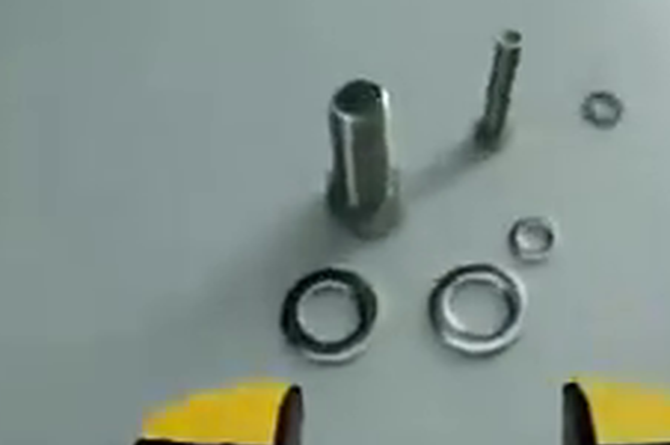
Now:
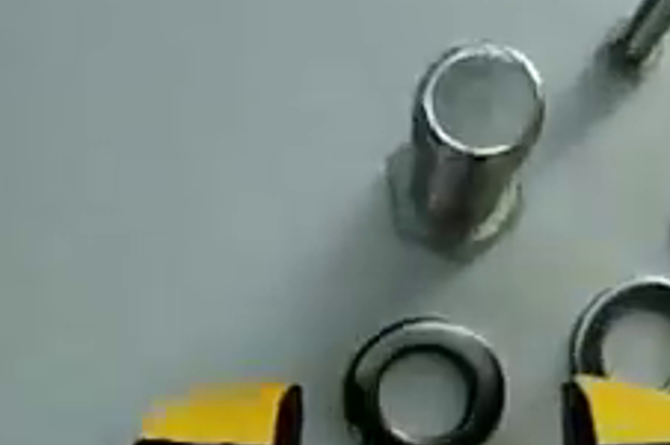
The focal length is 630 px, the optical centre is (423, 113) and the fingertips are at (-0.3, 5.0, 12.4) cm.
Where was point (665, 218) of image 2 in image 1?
[502, 232]
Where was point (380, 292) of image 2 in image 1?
[309, 257]
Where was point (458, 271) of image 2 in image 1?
[362, 246]
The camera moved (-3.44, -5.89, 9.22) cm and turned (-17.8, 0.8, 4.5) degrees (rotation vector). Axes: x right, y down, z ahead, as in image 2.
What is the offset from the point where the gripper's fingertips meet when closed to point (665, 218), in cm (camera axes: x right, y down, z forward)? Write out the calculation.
Same point in image 1: (502, 232)
Lens distortion: significant, but it mostly cancels in the depth
Corrected for the turn = (502, 232) rotated by (17.8, -0.8, -4.5) degrees = (494, 28)
Shift in y = 28 − 218 = -190 px
Pixels from centre = 28 − 113 = -85 px
Depth = (focal length × move down − pixels from centre × move ahead) ÷ shift = (630 × (-5.89) − (-85) × 9.22) ÷ (-190) = (-3710.7 − (-783.7)) ÷ (-190) = -2927 ÷ (-190) = 15.4 cm
Right of the camera ≈ 6.3 cm
Down from the camera ≈ 2.7 cm
Offset = (right, down, depth) − fingertips = (6.3, 2.7, 15.4) − (-0.3, 5.0, 12.4) = (6.6, -2.3, 3.0) cm
Is that point where the fingertips would close? no
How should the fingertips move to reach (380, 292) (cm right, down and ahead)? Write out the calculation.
Same point in image 1: (309, 257)
Lens distortion: small
Corrected for the turn = (309, 257) rotated by (17.8, -0.8, -4.5) degrees = (306, 68)
Shift in y = 68 − 292 = -224 px
Pixels from centre = 68 − 113 = -45 px
Depth = (focal length × move down − pixels from centre × move ahead) ÷ shift = (630 × (-5.89) − (-45) × 9.22) ÷ (-224) = (-3710.7 − (-414.9)) ÷ (-224) = -3295.8 ÷ (-224) = 14.7 cm
Right of the camera = (x − centre x) × depth ÷ focal length = (380 − 423) × 14.7 ÷ 630 = -1.0 cm
Down from the camera = (y − centre y) × depth ÷ focal length = (292 − 113) × 14.7 ÷ 630 = 4.2 cm
Offset = (right, down, depth) − fingertips = (-1.0, 4.2, 14.7) − (-0.3, 5.0, 12.4) = (-0.7, -0.8, 2.3) cm
Is that point where the fingertips would close? no
